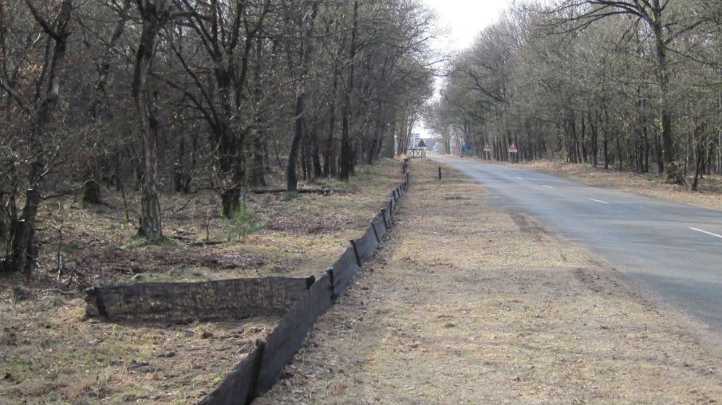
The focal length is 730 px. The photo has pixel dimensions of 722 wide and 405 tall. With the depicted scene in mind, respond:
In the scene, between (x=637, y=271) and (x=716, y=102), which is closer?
(x=637, y=271)

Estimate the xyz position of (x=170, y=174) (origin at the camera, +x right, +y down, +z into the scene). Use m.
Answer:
(-5.68, -0.82, 22.22)

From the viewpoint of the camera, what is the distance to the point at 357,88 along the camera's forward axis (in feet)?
111

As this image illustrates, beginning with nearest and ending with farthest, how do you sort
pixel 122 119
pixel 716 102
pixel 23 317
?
pixel 23 317
pixel 122 119
pixel 716 102

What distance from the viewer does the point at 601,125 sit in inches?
2006

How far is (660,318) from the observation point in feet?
24.7

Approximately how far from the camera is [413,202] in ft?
82.2

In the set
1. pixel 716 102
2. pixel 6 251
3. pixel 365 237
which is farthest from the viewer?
pixel 716 102

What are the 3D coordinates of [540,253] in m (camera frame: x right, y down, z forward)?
(3.02, 0.87, 12.13)

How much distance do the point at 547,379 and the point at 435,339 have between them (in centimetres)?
160

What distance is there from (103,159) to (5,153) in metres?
12.4

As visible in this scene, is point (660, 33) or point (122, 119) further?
point (660, 33)

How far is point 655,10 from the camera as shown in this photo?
103 ft

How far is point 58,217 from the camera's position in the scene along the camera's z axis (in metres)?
15.6

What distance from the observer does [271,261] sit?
38.8ft

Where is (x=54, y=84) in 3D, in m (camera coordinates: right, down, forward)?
(-4.11, -1.58, 10.09)

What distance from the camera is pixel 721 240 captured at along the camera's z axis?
13.5 metres

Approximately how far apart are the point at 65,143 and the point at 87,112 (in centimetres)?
778

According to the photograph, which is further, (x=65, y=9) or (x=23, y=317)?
(x=65, y=9)

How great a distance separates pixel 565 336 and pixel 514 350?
0.70 m

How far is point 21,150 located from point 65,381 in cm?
443

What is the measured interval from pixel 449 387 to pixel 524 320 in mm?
2247

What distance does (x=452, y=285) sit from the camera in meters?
9.84
